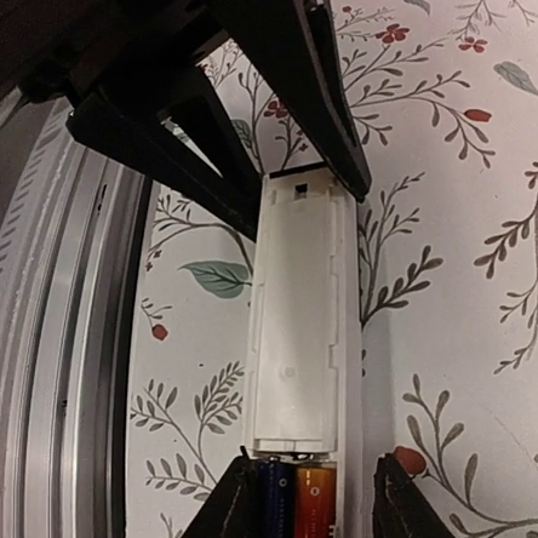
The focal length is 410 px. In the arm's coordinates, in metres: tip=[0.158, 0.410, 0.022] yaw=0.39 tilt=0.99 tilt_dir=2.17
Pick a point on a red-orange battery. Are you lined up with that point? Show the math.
Red-orange battery: pixel (315, 487)
Where the gripper would land, going straight down: (313, 471)
Error right in the image: about 0.002 m
Error up in the image: about -0.004 m
Image right, in the arm's axes = (cos(yaw), sin(yaw)) = (cos(0.39), sin(0.39)) = (0.925, 0.380)
Image up, in the arm's axes = (-sin(yaw), cos(yaw)) = (-0.380, 0.925)
Move = error right * image right + error up * image up = 0.002 * (0.925, 0.380) + (-0.004) * (-0.380, 0.925) = (0.003, -0.003) m
New position = tip + move = (0.158, 0.410) + (0.003, -0.003) = (0.161, 0.407) m
Length of the move = sqrt(0.003^2 + (-0.003)^2) = 0.004 m
Lined up (within 0.02 m)? 0.004 < 0.02, so yes
